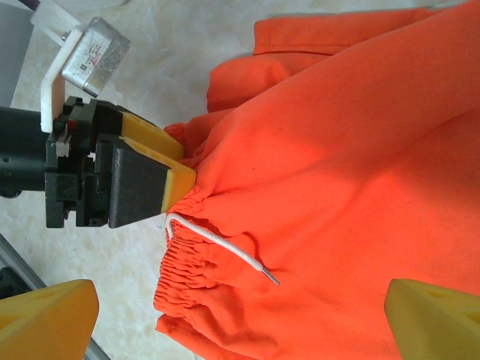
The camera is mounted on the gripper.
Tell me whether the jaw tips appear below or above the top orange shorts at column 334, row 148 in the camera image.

In the camera image, the jaw tips are below the top orange shorts at column 334, row 148.

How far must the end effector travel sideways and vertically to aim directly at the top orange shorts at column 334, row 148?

To point right at the top orange shorts, I need to shift 0.062 metres right and 0.008 metres up.

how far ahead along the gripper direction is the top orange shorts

Looking down the gripper's axis, the fingertips are behind the top orange shorts by 0.118 metres.

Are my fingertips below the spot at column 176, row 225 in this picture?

Yes.

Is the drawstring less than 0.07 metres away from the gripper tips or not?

No

